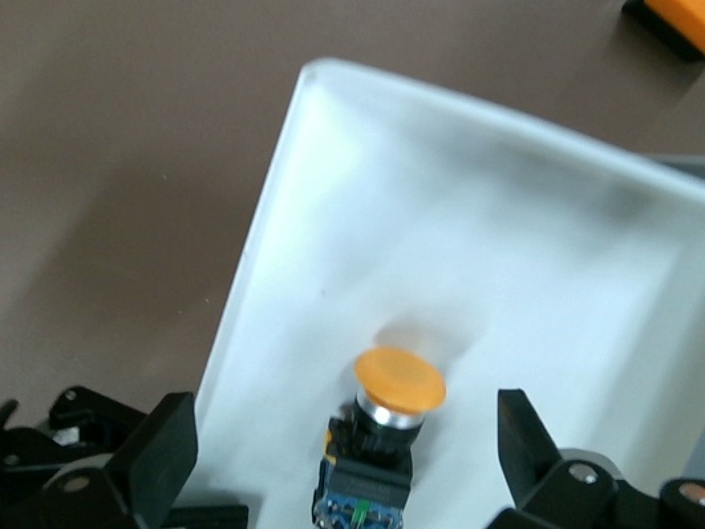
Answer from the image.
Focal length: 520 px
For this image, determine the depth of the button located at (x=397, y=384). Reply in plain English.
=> It's 0.195 metres away.
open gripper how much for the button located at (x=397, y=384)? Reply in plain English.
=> Maybe 0.037 metres.
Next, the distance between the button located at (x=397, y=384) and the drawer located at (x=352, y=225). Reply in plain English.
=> They're about 0.066 metres apart.
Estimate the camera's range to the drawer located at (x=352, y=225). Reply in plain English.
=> 0.214 metres from the camera.
